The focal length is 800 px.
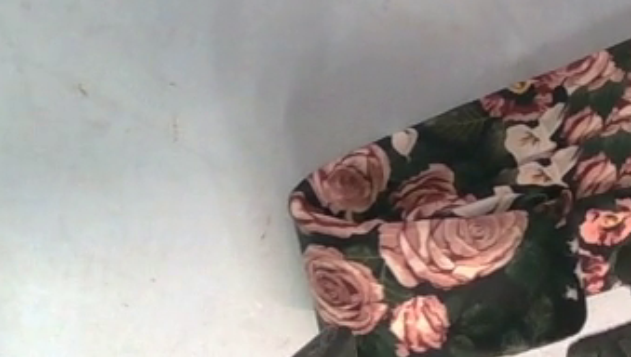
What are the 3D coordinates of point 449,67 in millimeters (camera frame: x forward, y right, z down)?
(199, 33, -27)

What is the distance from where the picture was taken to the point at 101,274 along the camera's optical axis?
0.631 ft

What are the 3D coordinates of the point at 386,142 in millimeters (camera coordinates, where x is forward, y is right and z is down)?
(196, 18, -9)

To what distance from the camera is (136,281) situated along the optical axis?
194mm

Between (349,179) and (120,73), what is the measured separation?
0.178 feet

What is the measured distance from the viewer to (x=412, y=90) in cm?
19.8

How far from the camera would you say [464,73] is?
20.0 cm

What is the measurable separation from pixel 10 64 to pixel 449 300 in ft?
0.335

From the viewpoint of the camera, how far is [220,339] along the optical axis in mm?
201

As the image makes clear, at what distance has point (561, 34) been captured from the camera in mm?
203

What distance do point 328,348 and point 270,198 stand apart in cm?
6.8

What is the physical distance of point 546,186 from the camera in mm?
205

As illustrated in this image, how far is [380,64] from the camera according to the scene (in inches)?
7.70

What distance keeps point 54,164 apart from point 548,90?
0.115 m

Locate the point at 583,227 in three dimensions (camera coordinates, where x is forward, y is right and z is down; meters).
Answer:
(0.206, 0.071, 0.013)

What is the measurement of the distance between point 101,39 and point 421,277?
0.083 meters

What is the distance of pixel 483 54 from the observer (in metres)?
0.200

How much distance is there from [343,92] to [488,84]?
3.7 centimetres
